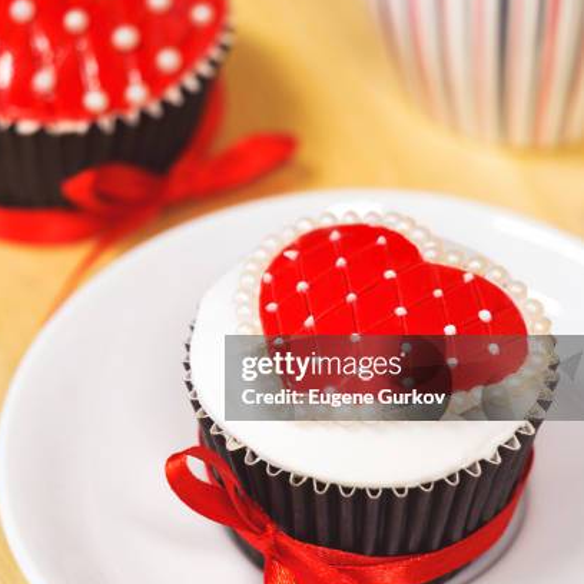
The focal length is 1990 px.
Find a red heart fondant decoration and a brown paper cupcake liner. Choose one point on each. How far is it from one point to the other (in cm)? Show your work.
Red heart fondant decoration: at (388, 298), depth ~ 37.1 cm
Brown paper cupcake liner: at (377, 505), depth ~ 36.7 cm
Difference across the image ~ 3.8 cm
Depth difference = 37.1 - 36.7 = 0.4 cm
Distance = sqrt(difference across the image**2 + depth difference**2) = sqrt(3.8**2 + 0.4**2) = 3.8 cm
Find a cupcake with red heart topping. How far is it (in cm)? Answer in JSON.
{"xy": [378, 455], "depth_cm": 36.0}
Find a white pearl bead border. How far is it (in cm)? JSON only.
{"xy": [430, 254], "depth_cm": 38.4}
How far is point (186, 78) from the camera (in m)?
0.459
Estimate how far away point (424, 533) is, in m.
0.380
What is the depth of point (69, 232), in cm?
47.8
